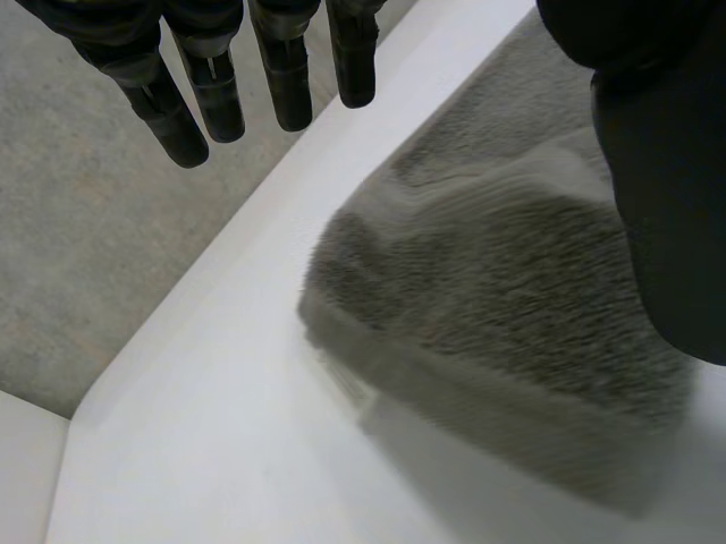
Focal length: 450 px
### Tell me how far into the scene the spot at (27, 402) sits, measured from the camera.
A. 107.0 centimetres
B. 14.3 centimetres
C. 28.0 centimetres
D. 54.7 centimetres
D

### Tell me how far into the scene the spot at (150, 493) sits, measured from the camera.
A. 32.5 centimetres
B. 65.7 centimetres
A

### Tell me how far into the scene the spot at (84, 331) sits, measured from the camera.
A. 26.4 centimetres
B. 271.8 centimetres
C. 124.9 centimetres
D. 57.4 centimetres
D

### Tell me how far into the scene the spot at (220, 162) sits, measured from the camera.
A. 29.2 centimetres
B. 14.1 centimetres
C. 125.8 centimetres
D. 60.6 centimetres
D

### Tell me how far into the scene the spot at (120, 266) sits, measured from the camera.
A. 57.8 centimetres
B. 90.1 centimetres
A

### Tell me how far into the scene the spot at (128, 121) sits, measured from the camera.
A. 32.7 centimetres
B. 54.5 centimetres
B

